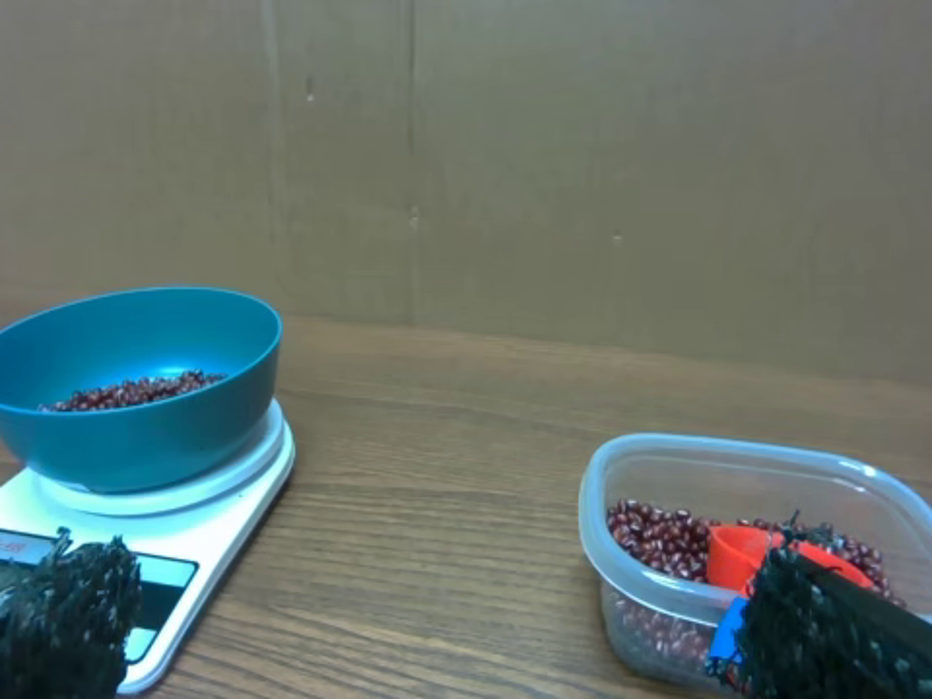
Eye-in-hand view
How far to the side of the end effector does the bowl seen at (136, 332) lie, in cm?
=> Left by 21.9 centimeters.
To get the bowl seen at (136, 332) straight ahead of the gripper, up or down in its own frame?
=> Down.
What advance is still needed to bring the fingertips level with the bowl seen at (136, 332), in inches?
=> ~12.9 inches.
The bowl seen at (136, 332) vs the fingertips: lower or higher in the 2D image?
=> Higher.
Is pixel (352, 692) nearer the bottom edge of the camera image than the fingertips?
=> Yes.
